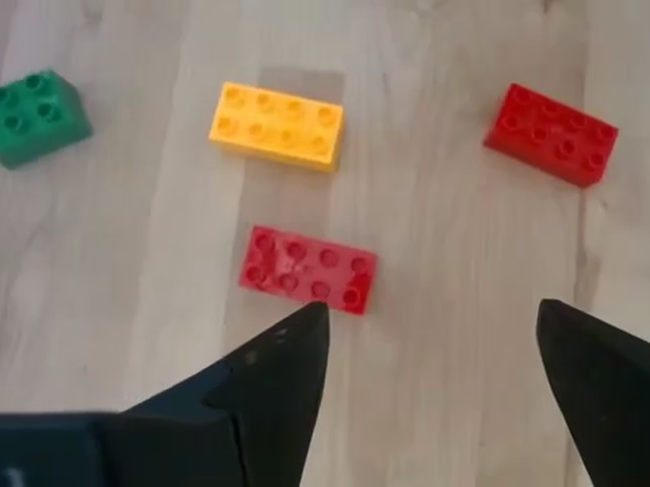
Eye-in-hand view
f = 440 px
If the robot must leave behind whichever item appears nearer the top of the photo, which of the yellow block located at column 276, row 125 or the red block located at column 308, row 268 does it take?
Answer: the red block
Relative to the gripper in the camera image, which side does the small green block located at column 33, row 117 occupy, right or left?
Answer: left
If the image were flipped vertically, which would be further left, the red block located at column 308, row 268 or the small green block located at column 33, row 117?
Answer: the small green block
